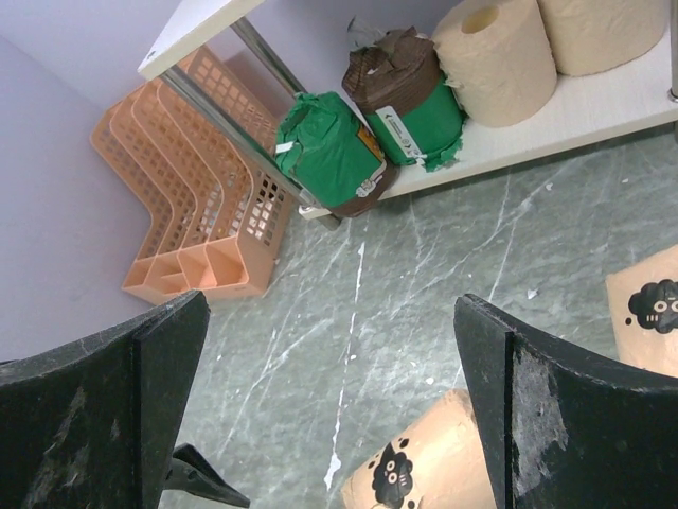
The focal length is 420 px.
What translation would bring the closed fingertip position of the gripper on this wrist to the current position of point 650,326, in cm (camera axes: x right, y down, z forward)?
(21.5, 3.5, 13.8)

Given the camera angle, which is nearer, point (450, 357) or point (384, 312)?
point (450, 357)

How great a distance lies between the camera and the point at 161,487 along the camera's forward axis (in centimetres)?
11.2

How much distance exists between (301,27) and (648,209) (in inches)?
21.97

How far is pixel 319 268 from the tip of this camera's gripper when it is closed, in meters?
0.503

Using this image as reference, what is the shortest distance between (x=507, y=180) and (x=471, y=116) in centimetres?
9.4

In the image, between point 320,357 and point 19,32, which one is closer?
point 320,357

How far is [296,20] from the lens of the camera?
66.3 cm

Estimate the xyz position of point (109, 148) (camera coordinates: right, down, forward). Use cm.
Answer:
(-47.6, -20.5, 82.8)

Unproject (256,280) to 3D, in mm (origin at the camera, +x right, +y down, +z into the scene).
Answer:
(-148, 48, 686)

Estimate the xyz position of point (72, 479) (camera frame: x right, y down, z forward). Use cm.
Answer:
(-5.0, 4.1, 7.4)

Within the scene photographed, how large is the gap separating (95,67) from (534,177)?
31.63 inches

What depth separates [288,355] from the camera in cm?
59.6

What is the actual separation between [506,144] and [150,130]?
0.604 meters

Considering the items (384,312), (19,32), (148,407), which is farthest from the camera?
(19,32)

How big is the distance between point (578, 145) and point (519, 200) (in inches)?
3.63

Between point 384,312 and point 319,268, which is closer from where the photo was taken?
point 384,312

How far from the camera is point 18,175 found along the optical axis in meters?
0.728

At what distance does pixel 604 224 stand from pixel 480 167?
14.5 cm

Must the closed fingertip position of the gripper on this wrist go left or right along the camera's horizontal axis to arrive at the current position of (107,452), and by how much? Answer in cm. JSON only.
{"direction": "left", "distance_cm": 4.6}

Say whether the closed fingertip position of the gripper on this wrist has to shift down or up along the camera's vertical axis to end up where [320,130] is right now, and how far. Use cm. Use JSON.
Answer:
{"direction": "up", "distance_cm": 15.5}

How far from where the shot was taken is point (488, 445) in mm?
117

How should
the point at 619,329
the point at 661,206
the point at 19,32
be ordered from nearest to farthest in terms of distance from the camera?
the point at 619,329 → the point at 661,206 → the point at 19,32

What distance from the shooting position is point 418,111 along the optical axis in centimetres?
47.7

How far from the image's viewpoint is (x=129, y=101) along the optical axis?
792 millimetres

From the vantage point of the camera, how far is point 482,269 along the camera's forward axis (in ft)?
1.600

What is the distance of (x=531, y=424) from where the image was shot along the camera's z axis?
0.093 m
